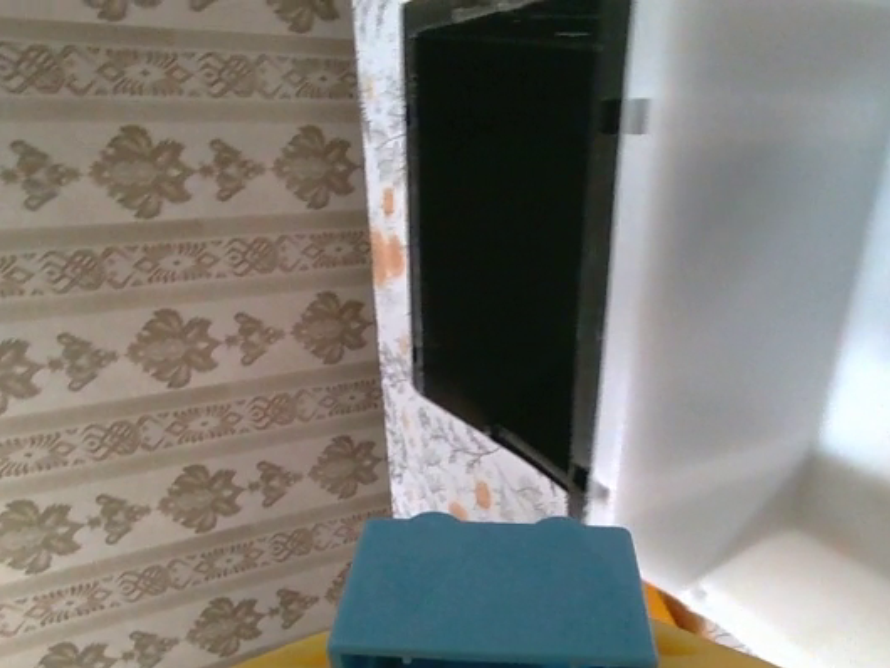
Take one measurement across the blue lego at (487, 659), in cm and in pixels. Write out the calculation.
Actual size ≈ 3.3 cm
Endpoints: (329, 659), (655, 659)
Apparent size = 655 - 329 = 326 px
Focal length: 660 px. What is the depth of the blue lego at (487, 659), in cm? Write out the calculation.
Depth = focal length × actual size / apparent size = 660 × 3.3 / 326 = 6.7 cm
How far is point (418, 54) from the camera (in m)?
0.22
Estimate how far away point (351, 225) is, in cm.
59.4
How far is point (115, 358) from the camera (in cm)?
53.3
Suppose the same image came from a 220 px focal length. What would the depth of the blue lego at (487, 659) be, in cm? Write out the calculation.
Depth = focal length × actual size / apparent size = 220 × 3.3 / 326 = 2.2 cm
